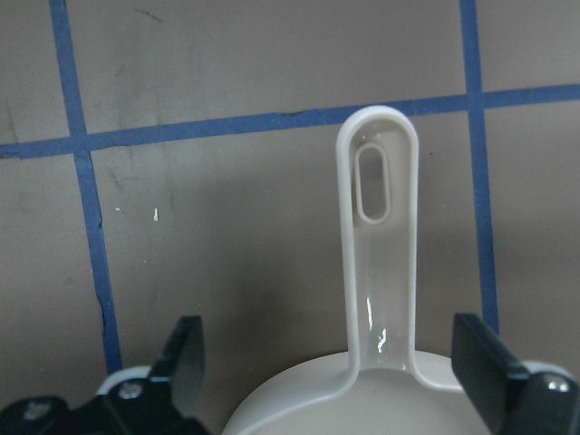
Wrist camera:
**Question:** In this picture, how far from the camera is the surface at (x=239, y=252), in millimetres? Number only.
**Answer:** 261

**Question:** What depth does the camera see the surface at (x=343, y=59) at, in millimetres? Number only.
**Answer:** 252

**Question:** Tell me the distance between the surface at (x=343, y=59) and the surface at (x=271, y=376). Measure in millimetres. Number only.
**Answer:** 200

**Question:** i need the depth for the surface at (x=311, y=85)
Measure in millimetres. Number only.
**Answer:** 253

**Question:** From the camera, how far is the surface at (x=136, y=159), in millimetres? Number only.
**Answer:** 255

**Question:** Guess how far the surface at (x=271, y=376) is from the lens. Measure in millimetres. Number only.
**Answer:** 268

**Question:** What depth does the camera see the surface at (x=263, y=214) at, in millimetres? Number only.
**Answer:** 259

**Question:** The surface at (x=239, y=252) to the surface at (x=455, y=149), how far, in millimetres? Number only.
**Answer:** 145

